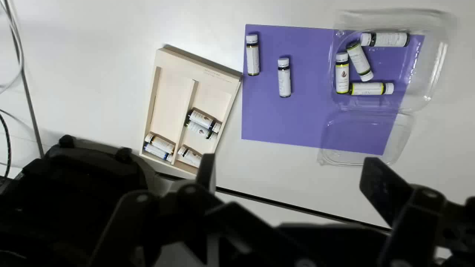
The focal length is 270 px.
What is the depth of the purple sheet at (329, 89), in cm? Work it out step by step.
Actual span: about 25.8 cm
Edge pixels: (325, 148), (334, 30)
Span in the image = sqrt((334 - 325)^2 + (148 - 30)^2) = 118 px
Depth = focal length * actual span / span in the image = 270 * 25.8 / 118 = 59.0 cm
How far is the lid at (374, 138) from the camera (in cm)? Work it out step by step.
Actual span: about 17.9 cm
Edge pixels: (321, 136), (406, 140)
Span in the image = sqrt((406 - 321)^2 + (140 - 136)^2) = 85 px
Depth = focal length * actual span / span in the image = 270 * 17.9 / 85 = 56.9 cm
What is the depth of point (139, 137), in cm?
70.4
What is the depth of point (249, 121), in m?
0.63
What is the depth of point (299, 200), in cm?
72.5
